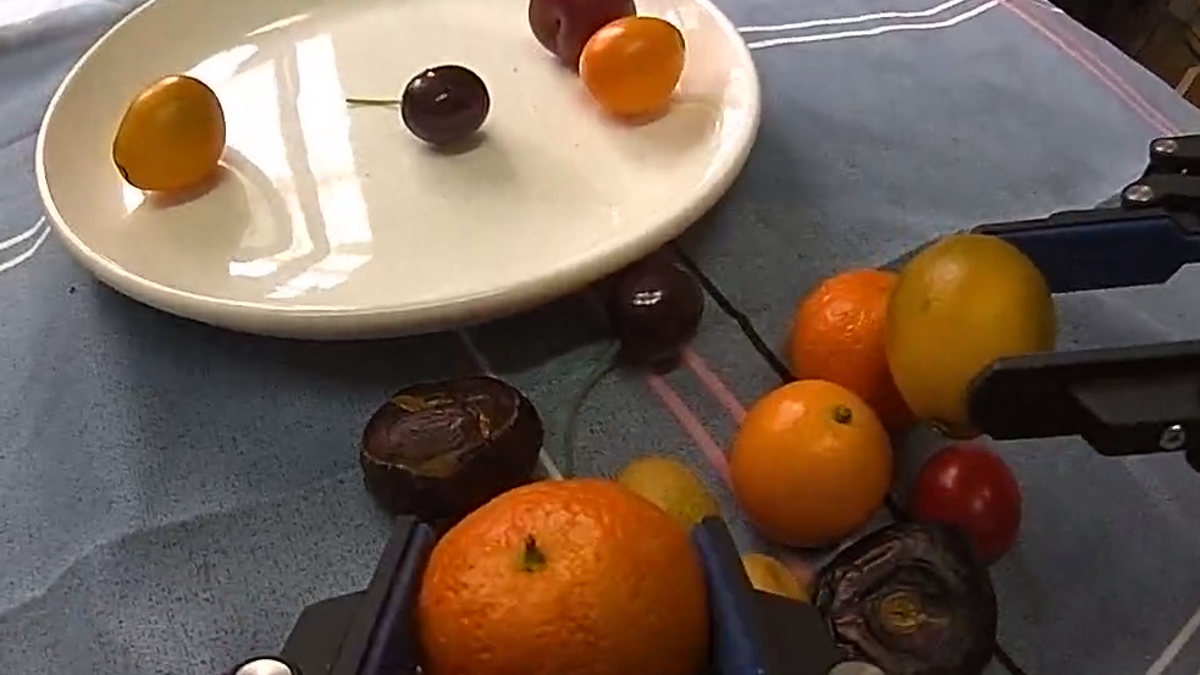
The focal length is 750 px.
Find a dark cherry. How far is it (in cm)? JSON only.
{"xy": [442, 104], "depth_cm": 23.1}
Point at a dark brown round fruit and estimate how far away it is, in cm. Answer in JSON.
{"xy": [448, 446], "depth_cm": 15.4}
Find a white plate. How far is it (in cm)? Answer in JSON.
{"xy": [333, 225], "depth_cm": 22.1}
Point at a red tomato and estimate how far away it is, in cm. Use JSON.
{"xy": [965, 490], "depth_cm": 15.3}
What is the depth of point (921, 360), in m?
0.13
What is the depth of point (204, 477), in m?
0.17
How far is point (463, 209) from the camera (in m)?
0.23
